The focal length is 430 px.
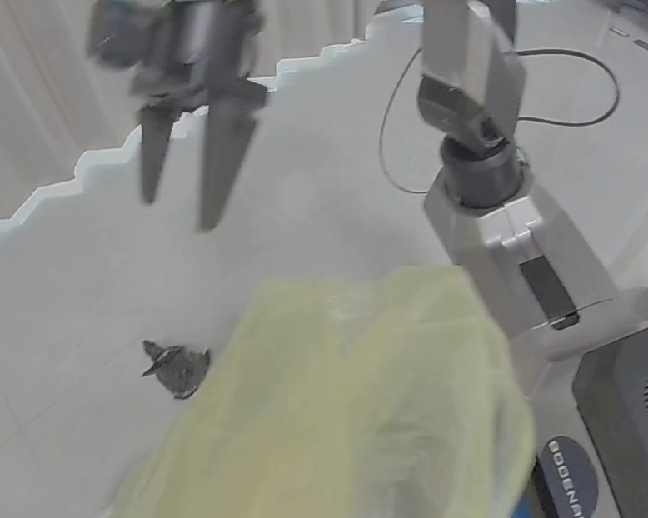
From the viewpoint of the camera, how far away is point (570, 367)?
13.52 inches

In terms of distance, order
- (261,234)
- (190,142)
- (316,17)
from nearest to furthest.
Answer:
1. (261,234)
2. (190,142)
3. (316,17)

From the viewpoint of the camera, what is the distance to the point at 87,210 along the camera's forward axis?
1.178 m

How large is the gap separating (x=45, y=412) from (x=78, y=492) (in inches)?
8.08

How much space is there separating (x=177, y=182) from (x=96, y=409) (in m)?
0.691

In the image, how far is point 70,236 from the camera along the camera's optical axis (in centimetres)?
110.9

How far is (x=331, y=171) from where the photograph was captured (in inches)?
48.63

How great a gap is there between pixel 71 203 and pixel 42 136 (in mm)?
214

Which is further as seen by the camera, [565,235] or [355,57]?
[355,57]

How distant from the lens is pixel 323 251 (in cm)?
103.0

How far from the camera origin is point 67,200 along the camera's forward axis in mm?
1221

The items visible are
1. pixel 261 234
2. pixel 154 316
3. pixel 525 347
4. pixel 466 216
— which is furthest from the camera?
pixel 261 234

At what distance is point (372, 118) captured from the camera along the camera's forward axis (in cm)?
144.4

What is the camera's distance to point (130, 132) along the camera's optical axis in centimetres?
133.2

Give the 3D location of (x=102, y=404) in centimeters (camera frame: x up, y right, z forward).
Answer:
(-27.2, -44.8, 76.8)

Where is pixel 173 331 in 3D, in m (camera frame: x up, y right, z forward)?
(-0.144, -0.322, 0.890)

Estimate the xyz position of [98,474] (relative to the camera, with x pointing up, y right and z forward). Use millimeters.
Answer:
(-381, -425, 667)

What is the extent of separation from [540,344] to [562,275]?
79mm

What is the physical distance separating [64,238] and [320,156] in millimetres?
750

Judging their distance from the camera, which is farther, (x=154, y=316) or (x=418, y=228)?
(x=418, y=228)

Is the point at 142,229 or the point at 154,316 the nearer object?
the point at 154,316

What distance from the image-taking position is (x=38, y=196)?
1.219 m

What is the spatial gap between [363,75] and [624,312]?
1473mm
